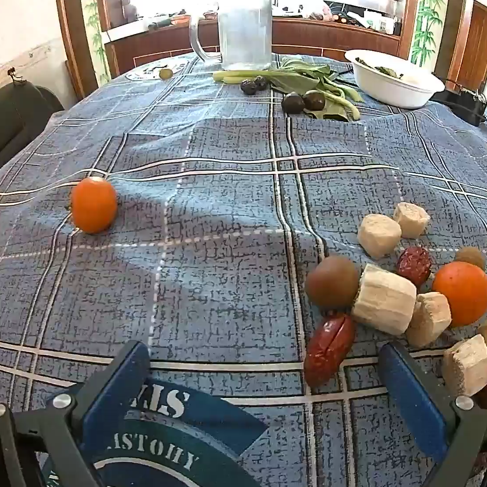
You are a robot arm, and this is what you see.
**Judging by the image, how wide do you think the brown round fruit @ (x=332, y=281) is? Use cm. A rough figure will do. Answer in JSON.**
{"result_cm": 2}

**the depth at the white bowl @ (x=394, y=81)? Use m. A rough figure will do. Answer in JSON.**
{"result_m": 0.24}

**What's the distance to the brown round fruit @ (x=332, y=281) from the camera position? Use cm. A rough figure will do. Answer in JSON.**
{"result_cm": 11}

